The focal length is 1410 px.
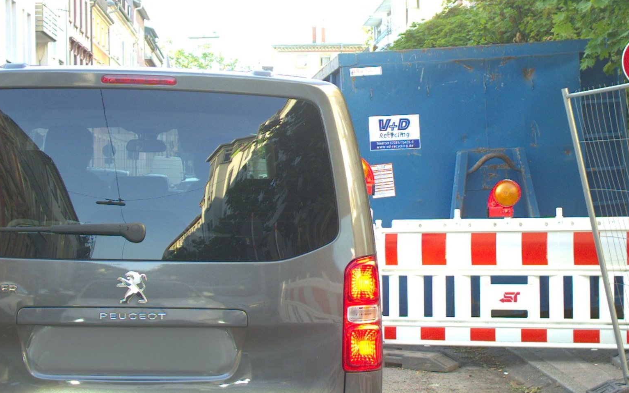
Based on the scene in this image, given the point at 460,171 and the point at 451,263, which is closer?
the point at 451,263

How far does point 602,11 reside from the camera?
1307 centimetres

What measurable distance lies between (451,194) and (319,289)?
7.55 metres

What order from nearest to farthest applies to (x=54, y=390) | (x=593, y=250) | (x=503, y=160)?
(x=54, y=390), (x=593, y=250), (x=503, y=160)

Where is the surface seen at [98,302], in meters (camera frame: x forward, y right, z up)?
(4.76, -0.73, -0.36)

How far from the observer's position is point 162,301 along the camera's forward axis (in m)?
4.79

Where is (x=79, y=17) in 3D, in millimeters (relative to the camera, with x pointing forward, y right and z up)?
(60062, -10069, 7616)

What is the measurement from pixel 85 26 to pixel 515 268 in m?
53.8

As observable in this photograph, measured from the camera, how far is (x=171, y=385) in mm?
4801

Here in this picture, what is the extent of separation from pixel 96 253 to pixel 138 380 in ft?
1.47

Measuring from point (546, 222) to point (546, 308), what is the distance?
768 millimetres

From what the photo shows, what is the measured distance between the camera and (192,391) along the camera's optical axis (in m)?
4.78

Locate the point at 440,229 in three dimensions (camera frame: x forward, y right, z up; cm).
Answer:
(1099, 98, -26)

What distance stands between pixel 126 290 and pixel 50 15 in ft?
167

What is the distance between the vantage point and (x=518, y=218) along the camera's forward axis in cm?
1231

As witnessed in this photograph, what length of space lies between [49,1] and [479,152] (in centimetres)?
4406

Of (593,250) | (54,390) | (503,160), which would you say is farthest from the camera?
(503,160)

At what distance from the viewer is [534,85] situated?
12404mm

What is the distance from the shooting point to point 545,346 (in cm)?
1068

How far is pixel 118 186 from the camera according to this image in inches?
190

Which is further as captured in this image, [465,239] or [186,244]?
[465,239]

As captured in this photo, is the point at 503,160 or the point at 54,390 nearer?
the point at 54,390

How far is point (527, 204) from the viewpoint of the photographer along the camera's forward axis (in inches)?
487
